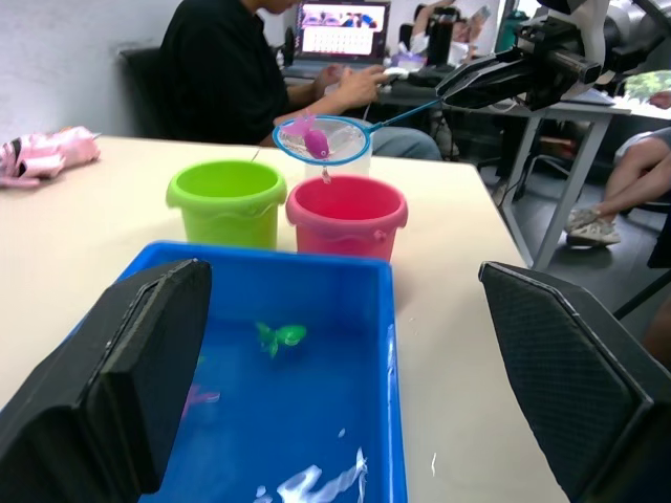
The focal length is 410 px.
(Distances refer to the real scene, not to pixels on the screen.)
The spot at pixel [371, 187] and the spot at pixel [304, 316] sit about 15.7 cm from each other.
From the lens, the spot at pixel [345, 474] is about 24.4 cm away.
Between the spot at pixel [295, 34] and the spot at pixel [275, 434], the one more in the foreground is the spot at pixel [275, 434].
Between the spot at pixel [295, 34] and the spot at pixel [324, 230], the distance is 142.3 cm.
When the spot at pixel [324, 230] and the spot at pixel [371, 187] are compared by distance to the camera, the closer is the spot at pixel [324, 230].
